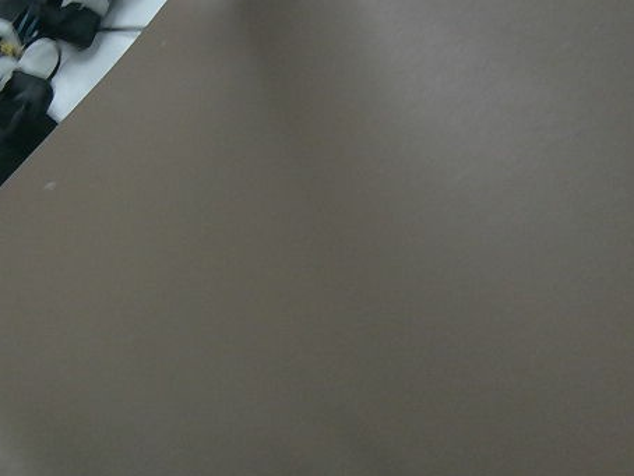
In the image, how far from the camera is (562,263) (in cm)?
29.0

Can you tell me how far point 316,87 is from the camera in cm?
36.9

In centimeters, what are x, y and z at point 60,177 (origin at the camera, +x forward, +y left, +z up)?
(41.2, 16.7, 3.9)

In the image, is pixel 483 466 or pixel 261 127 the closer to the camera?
pixel 483 466

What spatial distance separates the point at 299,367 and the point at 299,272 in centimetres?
4.7

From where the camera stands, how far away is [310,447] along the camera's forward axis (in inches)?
11.72

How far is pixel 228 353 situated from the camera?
1.074 ft

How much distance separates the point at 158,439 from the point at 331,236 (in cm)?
13.3

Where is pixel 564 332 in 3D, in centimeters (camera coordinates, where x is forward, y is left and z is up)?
(28.0, -10.2, -3.9)

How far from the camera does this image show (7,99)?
1.583 feet

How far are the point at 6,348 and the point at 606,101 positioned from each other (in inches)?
13.78

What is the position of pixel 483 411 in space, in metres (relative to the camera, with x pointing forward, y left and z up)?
(0.279, -0.069, -0.072)

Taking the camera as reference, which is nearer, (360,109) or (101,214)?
(360,109)

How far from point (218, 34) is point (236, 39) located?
1.6cm

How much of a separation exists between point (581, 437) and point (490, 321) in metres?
0.056

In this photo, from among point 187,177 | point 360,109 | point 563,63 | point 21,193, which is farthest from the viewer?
point 21,193

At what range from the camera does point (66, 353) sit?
1.183ft

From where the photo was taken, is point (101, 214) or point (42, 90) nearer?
point (101, 214)

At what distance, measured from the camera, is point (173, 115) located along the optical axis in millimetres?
399

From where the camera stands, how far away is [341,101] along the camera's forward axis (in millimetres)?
359

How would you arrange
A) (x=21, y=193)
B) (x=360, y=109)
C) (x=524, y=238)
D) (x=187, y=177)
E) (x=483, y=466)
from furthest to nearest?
(x=21, y=193) → (x=187, y=177) → (x=360, y=109) → (x=524, y=238) → (x=483, y=466)

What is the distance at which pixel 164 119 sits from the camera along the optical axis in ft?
1.312

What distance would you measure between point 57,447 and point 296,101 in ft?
0.753
